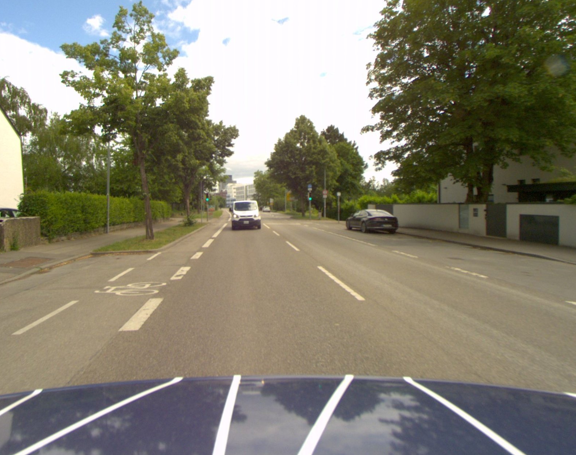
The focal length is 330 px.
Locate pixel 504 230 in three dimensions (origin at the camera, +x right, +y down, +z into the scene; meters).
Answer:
(9.40, 0.09, 16.54)

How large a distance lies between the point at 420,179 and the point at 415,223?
515 cm

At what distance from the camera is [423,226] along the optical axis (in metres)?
22.9

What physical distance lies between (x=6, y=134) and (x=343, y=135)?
48988 mm

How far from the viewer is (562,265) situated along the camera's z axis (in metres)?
11.1

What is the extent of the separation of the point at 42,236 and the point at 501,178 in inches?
1022

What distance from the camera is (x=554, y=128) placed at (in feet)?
52.0

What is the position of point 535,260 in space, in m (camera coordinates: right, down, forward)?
(7.53, 0.98, 11.81)

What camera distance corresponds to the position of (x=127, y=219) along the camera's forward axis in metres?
20.4

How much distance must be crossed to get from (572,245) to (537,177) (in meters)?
9.59

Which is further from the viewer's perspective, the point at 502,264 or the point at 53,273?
the point at 502,264

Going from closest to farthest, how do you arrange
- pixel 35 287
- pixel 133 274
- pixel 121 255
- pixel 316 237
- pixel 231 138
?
pixel 35 287 → pixel 133 274 → pixel 121 255 → pixel 316 237 → pixel 231 138

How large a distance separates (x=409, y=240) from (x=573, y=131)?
25.7 ft

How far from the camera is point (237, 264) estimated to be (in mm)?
9584

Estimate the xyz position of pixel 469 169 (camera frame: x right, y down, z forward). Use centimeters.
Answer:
(806, -273, 1662)

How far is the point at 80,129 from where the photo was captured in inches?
478

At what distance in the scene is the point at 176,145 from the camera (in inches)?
670

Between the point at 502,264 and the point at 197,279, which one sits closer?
the point at 197,279

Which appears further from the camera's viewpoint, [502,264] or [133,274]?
[502,264]

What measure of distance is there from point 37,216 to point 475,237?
783 inches

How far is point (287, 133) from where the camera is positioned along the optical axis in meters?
43.0

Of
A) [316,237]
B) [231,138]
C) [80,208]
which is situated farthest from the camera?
[231,138]

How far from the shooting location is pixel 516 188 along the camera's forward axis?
19353mm
